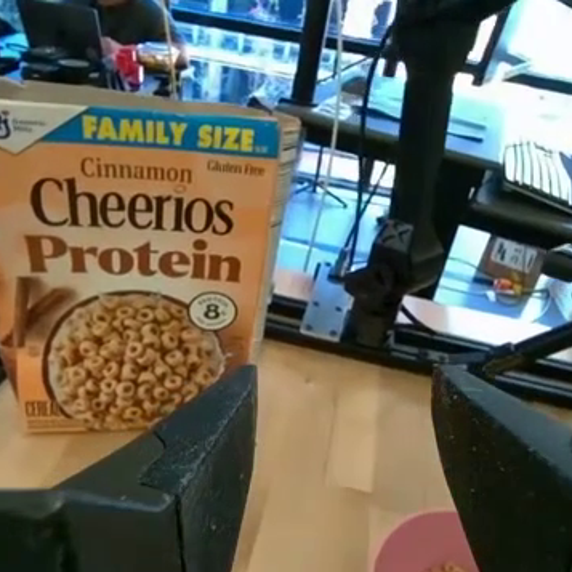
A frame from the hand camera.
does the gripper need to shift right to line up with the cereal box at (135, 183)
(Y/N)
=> N.
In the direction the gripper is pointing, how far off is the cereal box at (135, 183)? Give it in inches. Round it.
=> 11in.
